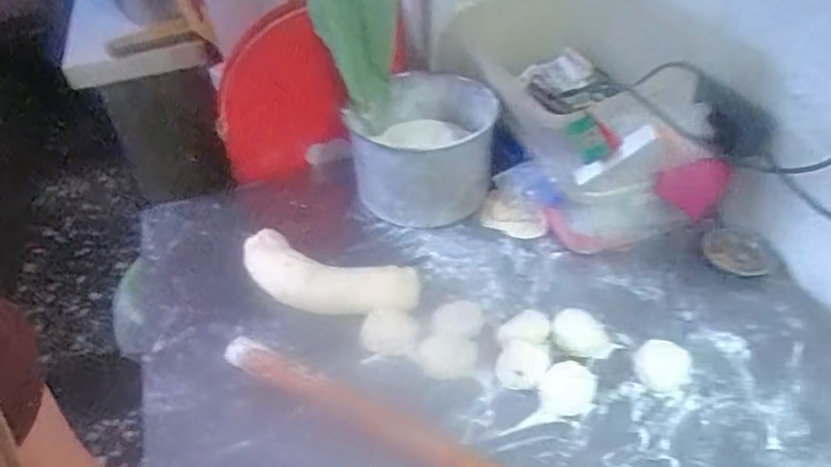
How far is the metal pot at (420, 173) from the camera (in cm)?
88.0
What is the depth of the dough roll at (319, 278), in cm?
77.0
